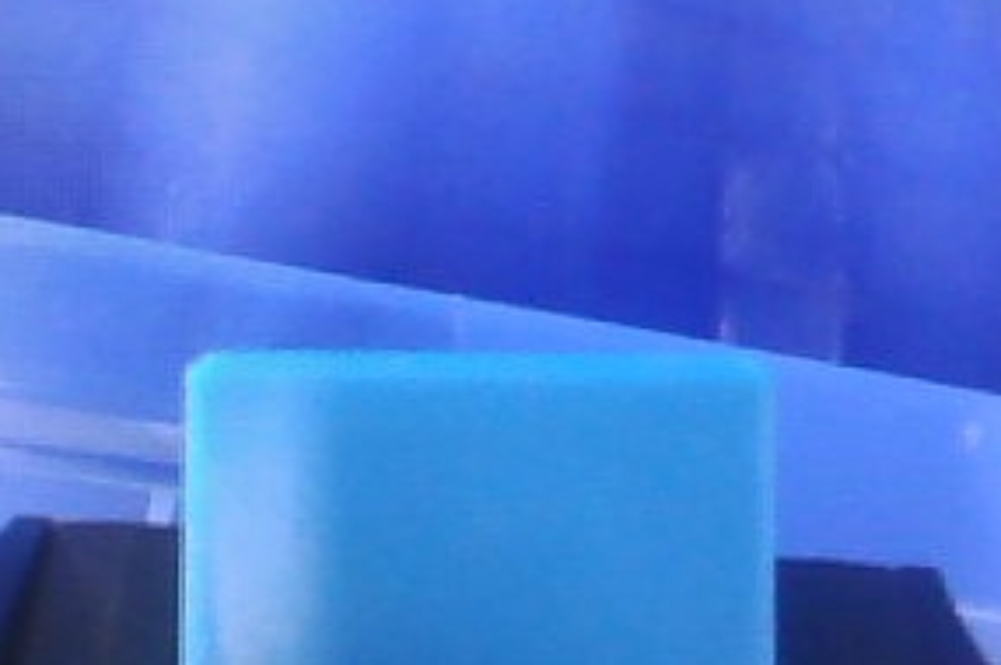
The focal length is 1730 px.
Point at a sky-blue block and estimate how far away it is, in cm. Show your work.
Location: (484, 575)
Endpoints: (187, 661), (771, 661)
Span in the image = 771 - 187 = 584 px
True span ~ 3.3 cm
Distance = focal length * true span / span in the image = 1730 * 3.3 / 584 = 9.8 cm
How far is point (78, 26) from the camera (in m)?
0.350
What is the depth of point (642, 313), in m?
0.347
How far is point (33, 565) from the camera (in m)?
0.110
